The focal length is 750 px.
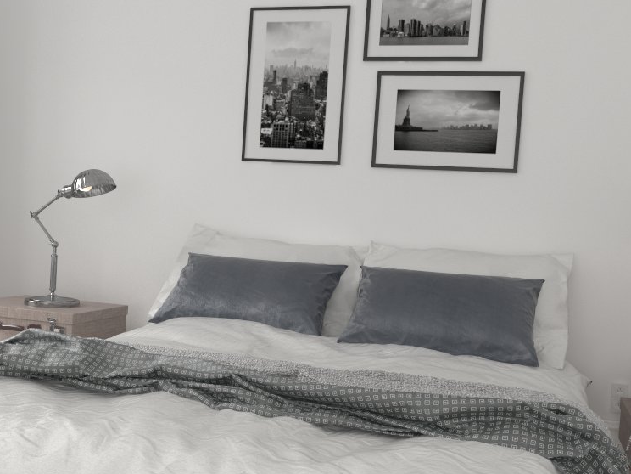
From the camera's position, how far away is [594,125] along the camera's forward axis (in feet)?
11.8

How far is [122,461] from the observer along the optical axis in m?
1.70

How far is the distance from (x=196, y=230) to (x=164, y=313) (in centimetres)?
71

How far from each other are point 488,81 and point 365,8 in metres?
0.74

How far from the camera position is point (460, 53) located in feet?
12.3

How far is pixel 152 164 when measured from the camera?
13.8 feet

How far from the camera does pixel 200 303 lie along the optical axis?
3.39 meters

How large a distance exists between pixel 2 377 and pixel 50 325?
1.37 metres

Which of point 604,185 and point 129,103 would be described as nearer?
point 604,185

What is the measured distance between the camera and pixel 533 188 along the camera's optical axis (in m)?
3.66

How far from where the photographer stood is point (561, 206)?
3.62 meters

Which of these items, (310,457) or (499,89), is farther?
(499,89)

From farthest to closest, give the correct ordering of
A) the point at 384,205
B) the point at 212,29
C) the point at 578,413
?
the point at 212,29, the point at 384,205, the point at 578,413

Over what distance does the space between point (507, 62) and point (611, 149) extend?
0.64m

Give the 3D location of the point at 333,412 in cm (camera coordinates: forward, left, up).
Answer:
(198, -5, -47)

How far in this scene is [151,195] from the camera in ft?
13.8

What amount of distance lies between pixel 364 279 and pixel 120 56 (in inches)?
77.7

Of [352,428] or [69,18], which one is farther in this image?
[69,18]

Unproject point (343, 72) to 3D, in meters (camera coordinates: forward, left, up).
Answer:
(3.90, -0.14, 0.84)

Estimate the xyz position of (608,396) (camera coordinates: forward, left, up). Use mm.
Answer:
(3555, -1390, -755)

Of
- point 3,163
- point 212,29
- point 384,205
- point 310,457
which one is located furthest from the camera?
point 3,163

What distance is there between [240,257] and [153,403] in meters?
1.77

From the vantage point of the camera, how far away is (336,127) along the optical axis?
392cm
